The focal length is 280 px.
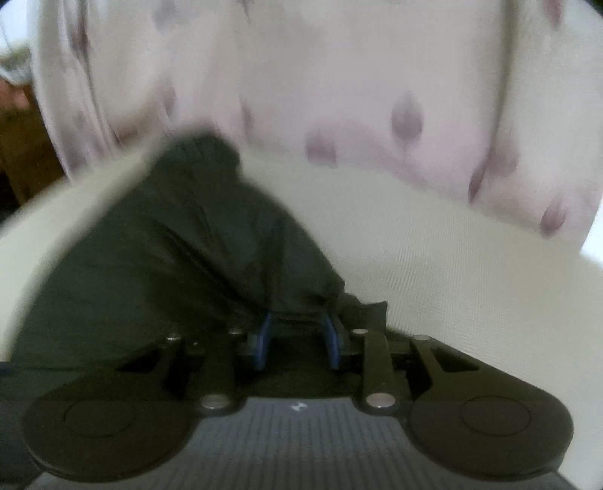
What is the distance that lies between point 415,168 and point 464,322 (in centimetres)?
27.5

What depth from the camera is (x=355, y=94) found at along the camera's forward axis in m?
0.388

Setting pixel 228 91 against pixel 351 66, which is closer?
pixel 351 66

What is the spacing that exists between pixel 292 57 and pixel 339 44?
0.078 meters

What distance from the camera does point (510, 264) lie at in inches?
12.61

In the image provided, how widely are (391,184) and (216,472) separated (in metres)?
0.473

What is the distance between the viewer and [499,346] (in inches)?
9.24

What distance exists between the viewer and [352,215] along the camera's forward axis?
1.270 feet

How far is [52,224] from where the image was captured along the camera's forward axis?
36.8 cm

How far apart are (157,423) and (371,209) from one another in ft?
1.284

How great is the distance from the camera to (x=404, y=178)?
44.8 cm

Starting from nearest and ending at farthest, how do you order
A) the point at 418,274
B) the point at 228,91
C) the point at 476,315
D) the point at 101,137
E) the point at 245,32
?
1. the point at 476,315
2. the point at 418,274
3. the point at 245,32
4. the point at 228,91
5. the point at 101,137

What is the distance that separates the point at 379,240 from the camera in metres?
0.352

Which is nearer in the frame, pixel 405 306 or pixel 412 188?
pixel 405 306

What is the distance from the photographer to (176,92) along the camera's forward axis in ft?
1.742

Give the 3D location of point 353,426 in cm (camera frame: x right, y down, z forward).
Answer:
(1.3, 3.7, 5.3)

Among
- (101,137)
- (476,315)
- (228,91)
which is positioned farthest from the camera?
(101,137)

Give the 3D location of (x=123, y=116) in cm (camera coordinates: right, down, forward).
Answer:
(-44.3, -35.9, 57.0)

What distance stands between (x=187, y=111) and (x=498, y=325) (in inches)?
27.40

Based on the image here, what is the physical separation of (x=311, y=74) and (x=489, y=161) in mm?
317

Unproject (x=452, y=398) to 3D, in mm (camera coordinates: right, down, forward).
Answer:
(38, 34, 54)

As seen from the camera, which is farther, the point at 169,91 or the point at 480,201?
the point at 169,91

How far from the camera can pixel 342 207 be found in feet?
1.314
